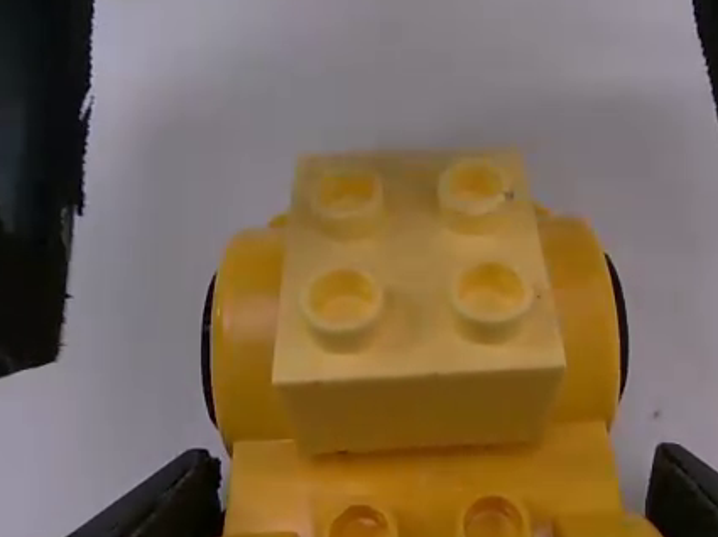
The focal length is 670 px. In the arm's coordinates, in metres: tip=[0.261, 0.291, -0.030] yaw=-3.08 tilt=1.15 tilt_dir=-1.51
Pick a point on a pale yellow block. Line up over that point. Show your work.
Pale yellow block: at (414, 311)
Where the gripper would land: (436, 485)
Error right in the picture ≈ -0.003 m
Error up in the picture ≈ 0.008 m
Picture right, in the arm's axes = (cos(yaw), sin(yaw)) = (cos(-3.08), sin(-3.08)) = (-0.998, -0.062)
Picture up, in the arm's axes = (-sin(yaw), cos(yaw)) = (0.062, -0.998)
Move = error right × picture right + error up × picture up = -0.003 × (-0.998, -0.062) + 0.008 × (0.062, -0.998) = (0.003, -0.008) m
Target = tip + move = (0.261, 0.291) + (0.003, -0.008) = (0.264, 0.283) m
Distance to move = √(0.003² + (-0.008)²) = 0.009 m
Lined up before moving (within 0.02 m)? 0.009 < 0.02, so yes
